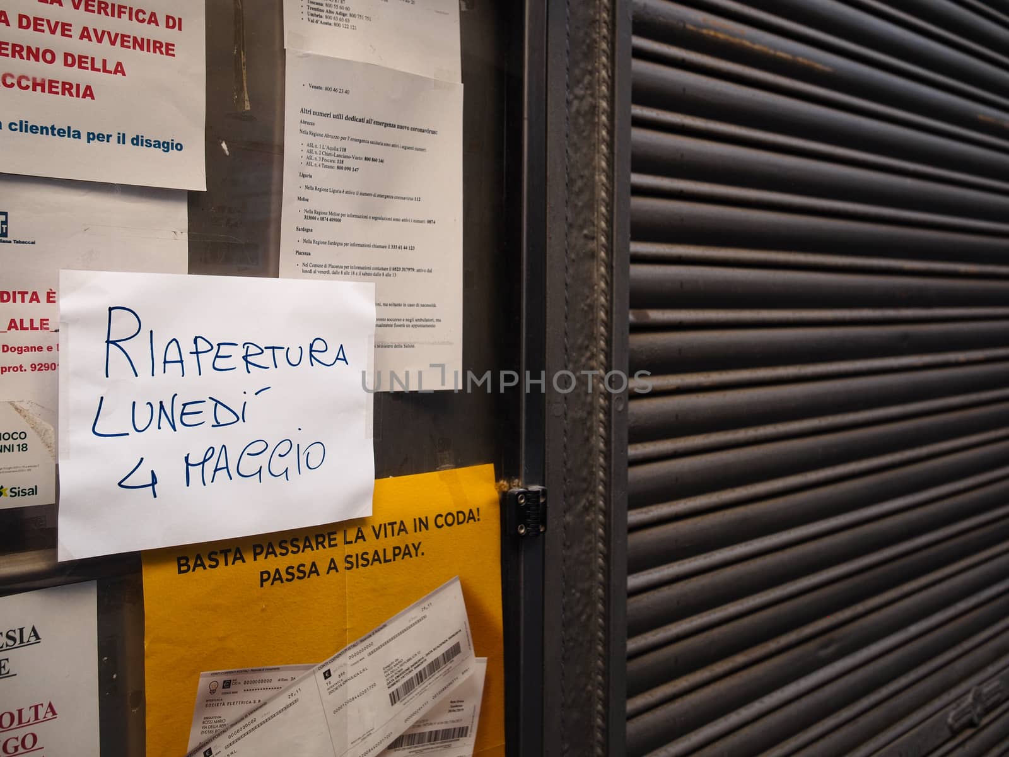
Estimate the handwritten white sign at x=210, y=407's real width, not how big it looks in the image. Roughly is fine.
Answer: around 24 centimeters
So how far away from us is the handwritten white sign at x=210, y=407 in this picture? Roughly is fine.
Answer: around 55 centimeters
